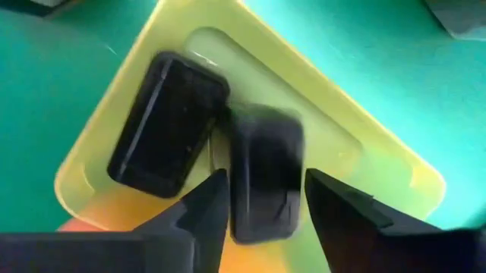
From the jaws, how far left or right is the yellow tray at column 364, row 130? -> Laterally, the yellow tray lies away from the gripper tips by 89 mm right.
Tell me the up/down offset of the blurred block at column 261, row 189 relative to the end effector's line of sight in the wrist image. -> In the gripper's frame, the blurred block at column 261, row 189's up/down displacement from the approach line is 3 mm down.
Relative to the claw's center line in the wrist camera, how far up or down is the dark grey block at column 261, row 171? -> In the wrist camera image, the vertical offset of the dark grey block at column 261, row 171 from the gripper's pointing line is 5 mm up.
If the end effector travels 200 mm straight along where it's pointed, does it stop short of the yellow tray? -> nope
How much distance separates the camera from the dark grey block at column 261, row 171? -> The dark grey block at column 261, row 171 is at a depth of 106 mm.
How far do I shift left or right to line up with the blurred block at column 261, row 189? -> Compared with the fingertips, the blurred block at column 261, row 189 sits off to the side by 4 mm left.
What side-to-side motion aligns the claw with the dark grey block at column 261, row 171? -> The off-center distance of the dark grey block at column 261, row 171 from the gripper centerline is 4 mm left.
